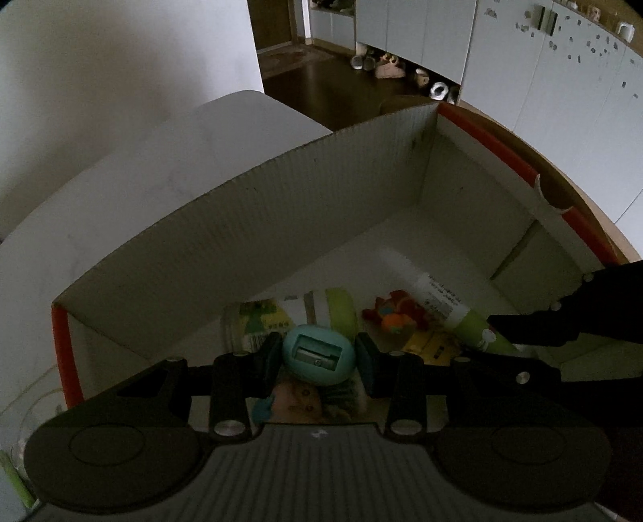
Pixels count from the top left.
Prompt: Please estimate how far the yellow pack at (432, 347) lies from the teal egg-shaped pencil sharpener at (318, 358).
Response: roughly 2.9 in

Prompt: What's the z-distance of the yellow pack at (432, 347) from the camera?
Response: roughly 6.5 in

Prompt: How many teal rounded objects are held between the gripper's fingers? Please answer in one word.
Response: One

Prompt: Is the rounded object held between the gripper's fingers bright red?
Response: No, the rounded object held between the gripper's fingers is teal.

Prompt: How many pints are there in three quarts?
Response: Six pints

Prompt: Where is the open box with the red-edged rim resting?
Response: The open box is resting on the white marbled tabletop.

